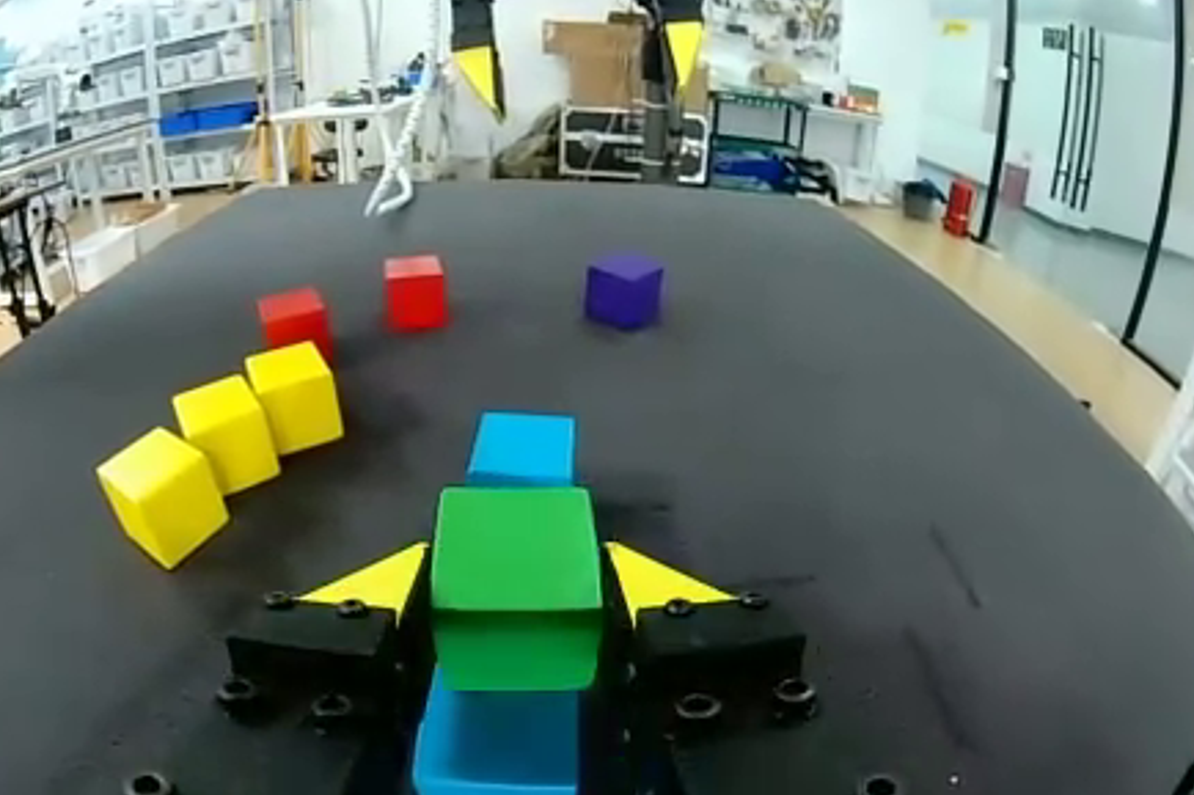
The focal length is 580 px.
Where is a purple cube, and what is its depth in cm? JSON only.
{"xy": [620, 279], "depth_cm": 30.2}
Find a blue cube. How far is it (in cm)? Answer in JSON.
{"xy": [524, 449], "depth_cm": 17.1}
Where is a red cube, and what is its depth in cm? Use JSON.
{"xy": [414, 279], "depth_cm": 29.6}
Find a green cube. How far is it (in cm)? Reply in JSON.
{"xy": [515, 551], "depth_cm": 9.6}
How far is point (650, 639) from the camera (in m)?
0.07
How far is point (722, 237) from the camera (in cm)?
45.8
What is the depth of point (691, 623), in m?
0.07
